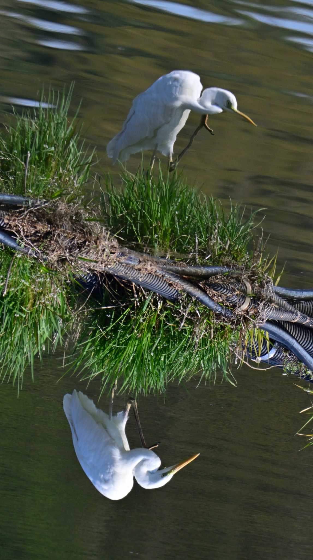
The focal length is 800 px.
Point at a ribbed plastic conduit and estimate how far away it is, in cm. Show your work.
Pixel: (198, 294)
Endpoints: (160, 270), (232, 317)
Span in pixels = √((232 − 160)² + (317 − 270)²) = 86 px
Real span ≈ 27.1 cm
Depth = focal length × real span / span in pixels = 800 × 27.1 / 86 = 252.1 cm
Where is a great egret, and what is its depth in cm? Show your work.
Pixel: (168, 114)
Endpoints: (107, 149), (219, 88)
Span in pixels = √((219 − 107)² + (149 − 88)²) = 128 px
Real span ≈ 57.3 cm
Depth = focal length × real span / span in pixels = 800 × 57.3 / 128 = 358.1 cm
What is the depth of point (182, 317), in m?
2.686
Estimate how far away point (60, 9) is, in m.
4.414
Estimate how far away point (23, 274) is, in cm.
246.1
